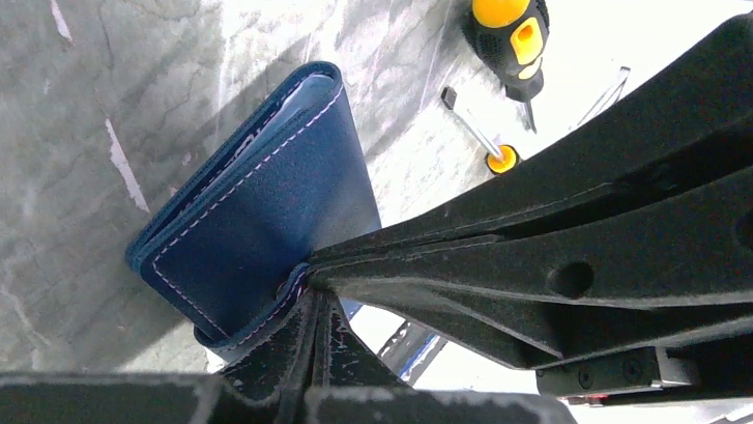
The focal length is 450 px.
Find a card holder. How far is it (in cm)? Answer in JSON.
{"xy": [274, 202], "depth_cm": 12.0}
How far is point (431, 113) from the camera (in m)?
0.201
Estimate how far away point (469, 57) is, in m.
0.206
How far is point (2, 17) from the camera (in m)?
0.071
